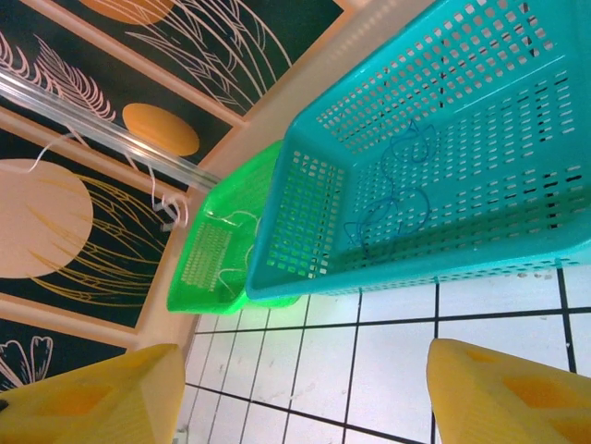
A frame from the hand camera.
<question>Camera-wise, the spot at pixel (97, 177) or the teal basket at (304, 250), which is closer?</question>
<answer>The teal basket at (304, 250), it seems.</answer>
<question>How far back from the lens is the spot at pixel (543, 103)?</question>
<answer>315 millimeters from the camera.</answer>
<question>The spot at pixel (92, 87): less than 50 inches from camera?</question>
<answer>yes</answer>
